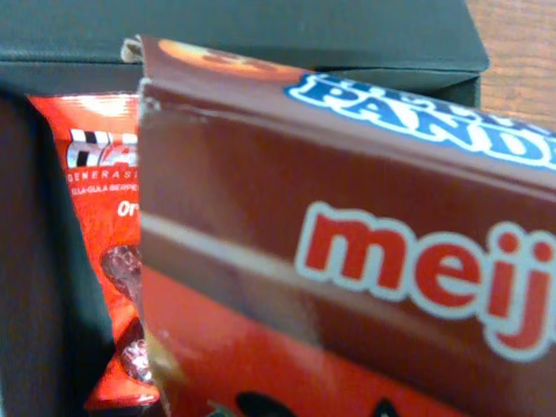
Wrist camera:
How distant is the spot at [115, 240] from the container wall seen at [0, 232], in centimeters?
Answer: 4.7 cm
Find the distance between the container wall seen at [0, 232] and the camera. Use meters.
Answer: Looks like 0.140 m.
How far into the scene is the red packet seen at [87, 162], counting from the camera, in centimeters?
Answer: 17.5 cm from the camera.
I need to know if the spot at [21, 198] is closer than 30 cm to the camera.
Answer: Yes.
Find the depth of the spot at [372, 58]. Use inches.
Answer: Approximately 6.0 in.
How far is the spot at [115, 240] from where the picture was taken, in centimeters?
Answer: The spot at [115, 240] sits about 18.0 cm away.
